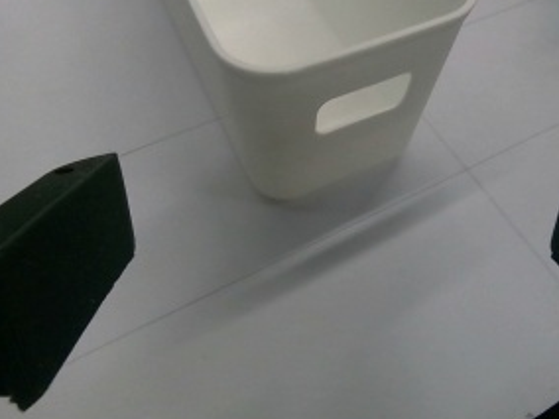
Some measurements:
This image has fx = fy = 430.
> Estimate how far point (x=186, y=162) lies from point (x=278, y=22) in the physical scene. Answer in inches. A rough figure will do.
5
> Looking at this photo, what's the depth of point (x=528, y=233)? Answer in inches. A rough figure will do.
8
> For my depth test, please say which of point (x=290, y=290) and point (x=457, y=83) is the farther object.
point (x=457, y=83)
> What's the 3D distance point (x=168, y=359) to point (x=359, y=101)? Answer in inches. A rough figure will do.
6
